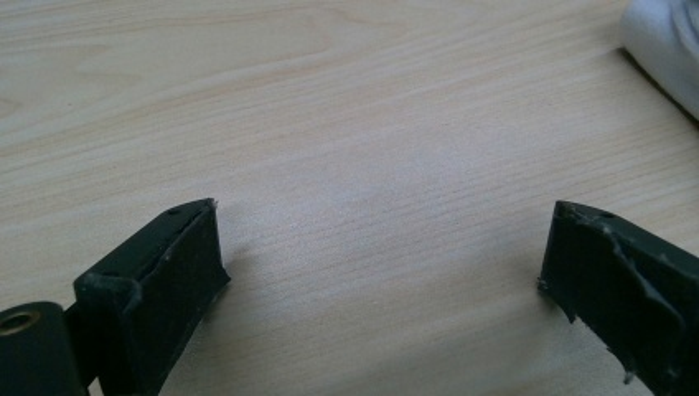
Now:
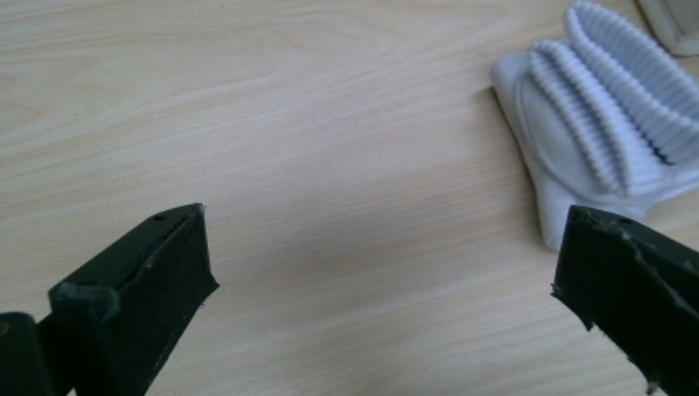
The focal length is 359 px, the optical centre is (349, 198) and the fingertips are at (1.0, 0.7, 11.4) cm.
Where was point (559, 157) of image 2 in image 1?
out of view
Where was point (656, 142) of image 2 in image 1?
out of view
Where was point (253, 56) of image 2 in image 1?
[303, 34]
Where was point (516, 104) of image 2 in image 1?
[677, 49]
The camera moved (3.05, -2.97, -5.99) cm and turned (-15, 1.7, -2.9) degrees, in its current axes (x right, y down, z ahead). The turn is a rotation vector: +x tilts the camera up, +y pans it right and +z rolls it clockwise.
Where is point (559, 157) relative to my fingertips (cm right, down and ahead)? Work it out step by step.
Match in image 1: out of view, so can't triangulate
Estimated depth ≈ 14.4 cm
Right of the camera = (x - centre x) × depth / focal length = (559 - 349) × 14.4 / 359 = 8.4 cm
Down from the camera = (y - centre y) × depth / focal length = (157 - 198) × 14.4 / 359 = -1.6 cm
Offset = (right, down, depth) - fingertips = (8.4, -1.6, 14.4) - (1.0, 0.7, 11.4) = (7.4, -2.3, 3.0) cm
Between the fingers? no
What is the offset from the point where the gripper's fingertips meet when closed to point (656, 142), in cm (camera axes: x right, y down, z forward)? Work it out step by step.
Match in image 1: out of view, so can't triangulate
Estimated depth ≈ 12.9 cm
Right of the camera ≈ 11.2 cm
Down from the camera ≈ -2.0 cm
Offset = (right, down, depth) - fingertips = (11.2, -2.0, 12.9) - (1.0, 0.7, 11.4) = (10.2, -2.7, 1.5) cm
Between the fingers? no
